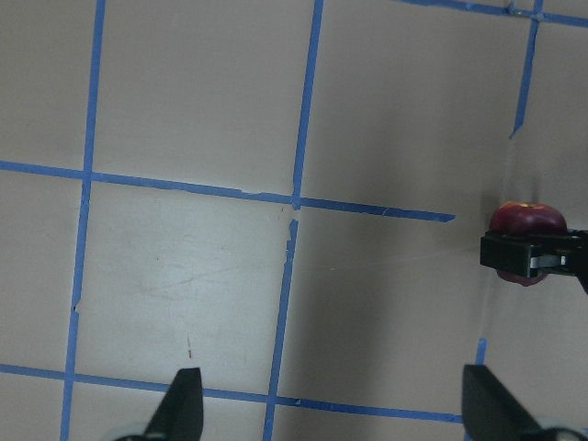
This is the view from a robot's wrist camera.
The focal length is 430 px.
<question>Checking: how far is the surface at (220, 145) from my camera right now?</question>
<answer>480 millimetres</answer>
<question>Does the gap between the lens and the red apple at (525, 219) exceed 700 millimetres?</question>
<answer>no</answer>
<question>Does the camera see the surface at (517, 93) from a shorter distance than the surface at (528, 244)?</question>
<answer>no</answer>
